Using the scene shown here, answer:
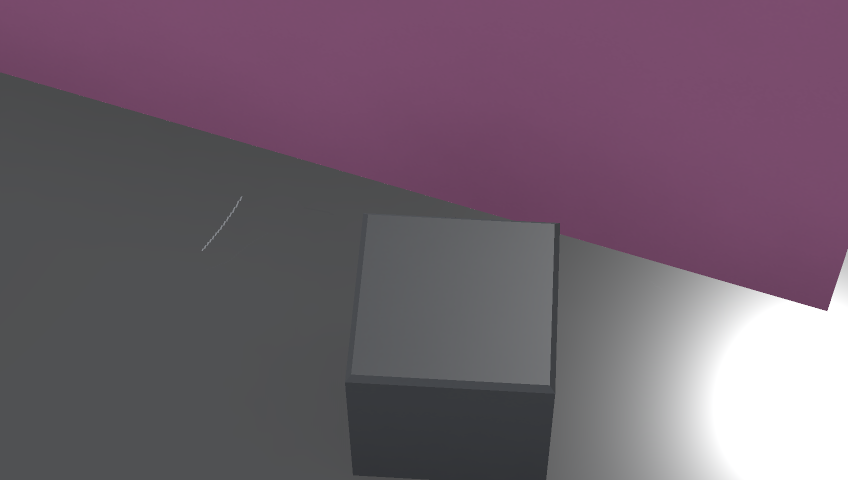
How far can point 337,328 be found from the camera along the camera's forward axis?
0.369 m

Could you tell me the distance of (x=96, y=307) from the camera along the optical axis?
1.222 ft

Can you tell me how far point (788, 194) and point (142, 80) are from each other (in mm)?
145

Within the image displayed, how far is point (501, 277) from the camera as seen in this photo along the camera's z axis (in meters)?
0.330

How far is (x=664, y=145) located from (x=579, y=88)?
21 millimetres

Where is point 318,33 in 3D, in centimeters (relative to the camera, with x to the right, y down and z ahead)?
(-2.1, -4.2, 35.7)

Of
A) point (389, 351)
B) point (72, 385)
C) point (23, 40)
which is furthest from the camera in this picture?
point (23, 40)

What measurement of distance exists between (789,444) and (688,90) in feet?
0.249

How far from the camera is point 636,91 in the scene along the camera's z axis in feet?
1.106

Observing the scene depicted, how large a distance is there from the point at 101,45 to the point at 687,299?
140 mm

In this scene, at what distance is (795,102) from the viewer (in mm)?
324

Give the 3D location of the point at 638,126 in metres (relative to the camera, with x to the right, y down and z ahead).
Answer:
(0.042, -0.022, 0.345)

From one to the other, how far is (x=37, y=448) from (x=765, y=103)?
159mm

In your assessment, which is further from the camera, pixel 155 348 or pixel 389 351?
pixel 155 348

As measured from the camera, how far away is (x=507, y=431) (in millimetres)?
329

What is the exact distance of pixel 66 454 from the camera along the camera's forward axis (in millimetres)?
352

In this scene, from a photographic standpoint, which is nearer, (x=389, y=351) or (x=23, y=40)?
(x=389, y=351)

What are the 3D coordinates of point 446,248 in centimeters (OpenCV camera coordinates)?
(0.4, 0.2, 33.4)

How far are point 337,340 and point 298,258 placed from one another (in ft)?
0.075

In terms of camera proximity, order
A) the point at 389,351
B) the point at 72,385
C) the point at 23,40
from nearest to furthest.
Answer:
the point at 389,351 < the point at 72,385 < the point at 23,40

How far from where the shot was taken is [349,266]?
378 mm

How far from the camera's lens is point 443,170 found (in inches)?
14.94
